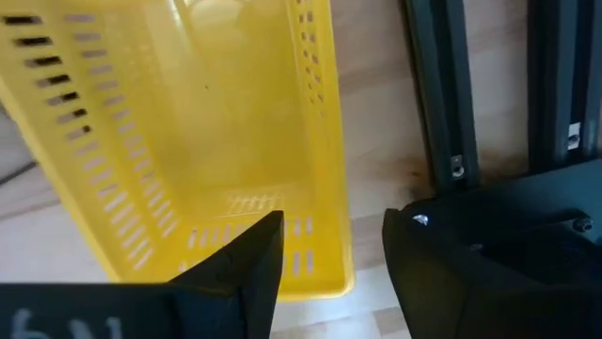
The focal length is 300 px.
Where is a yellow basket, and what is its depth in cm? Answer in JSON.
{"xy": [170, 94], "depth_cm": 15.9}
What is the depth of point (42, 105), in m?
0.12
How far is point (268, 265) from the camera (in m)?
0.08
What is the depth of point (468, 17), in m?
0.14
